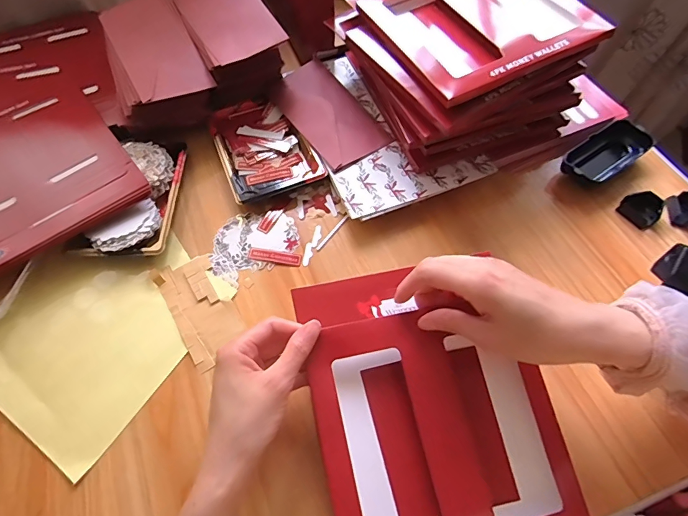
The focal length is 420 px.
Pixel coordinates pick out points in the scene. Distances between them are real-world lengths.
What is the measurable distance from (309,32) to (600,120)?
0.39m

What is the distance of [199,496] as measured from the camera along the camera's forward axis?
0.922 feet

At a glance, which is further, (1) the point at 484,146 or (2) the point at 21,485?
(1) the point at 484,146

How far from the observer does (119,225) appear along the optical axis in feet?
1.46

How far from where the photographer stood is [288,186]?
0.51m

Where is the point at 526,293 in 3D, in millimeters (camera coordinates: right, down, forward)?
(129, 25, 307)

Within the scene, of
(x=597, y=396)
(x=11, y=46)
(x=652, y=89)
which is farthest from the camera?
(x=652, y=89)

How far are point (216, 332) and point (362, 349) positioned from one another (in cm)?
16.0

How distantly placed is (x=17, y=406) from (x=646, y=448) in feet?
1.88

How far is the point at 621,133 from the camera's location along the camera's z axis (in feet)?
1.76

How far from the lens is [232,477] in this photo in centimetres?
28.4

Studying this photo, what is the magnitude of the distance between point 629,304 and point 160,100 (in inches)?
19.75

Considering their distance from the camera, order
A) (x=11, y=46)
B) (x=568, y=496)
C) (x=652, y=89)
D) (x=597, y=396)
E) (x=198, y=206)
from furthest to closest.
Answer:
(x=652, y=89), (x=11, y=46), (x=198, y=206), (x=597, y=396), (x=568, y=496)

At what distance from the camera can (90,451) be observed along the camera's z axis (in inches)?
14.29

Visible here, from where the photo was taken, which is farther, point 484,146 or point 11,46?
point 11,46

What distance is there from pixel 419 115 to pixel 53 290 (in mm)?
442

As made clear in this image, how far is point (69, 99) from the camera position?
51.9cm

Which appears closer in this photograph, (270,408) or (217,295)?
(270,408)

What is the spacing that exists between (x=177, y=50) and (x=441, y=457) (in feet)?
1.76

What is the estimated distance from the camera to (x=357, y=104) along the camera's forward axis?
1.790ft

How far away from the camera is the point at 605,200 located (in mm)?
508

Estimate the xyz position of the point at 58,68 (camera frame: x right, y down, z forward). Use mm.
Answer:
(-404, -268, 560)

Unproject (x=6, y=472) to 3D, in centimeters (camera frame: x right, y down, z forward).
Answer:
(-30.2, 19.2, 35.0)
